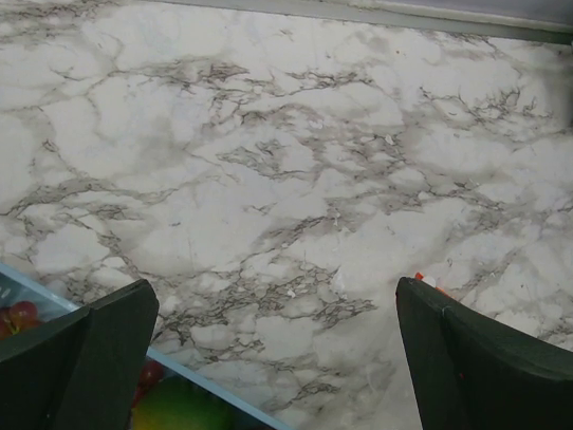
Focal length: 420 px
Question: how far is it pixel (467,389) to pixel (299,311)
(Unit: mm) Digits only.
Answer: 314

Question: Camera-to-pixel (467,389) range? (Unit: mm) Digits only.
Answer: 89

Question: Is pixel (299,311) in front of pixel (542,266), as seen from the camera?
Answer: yep

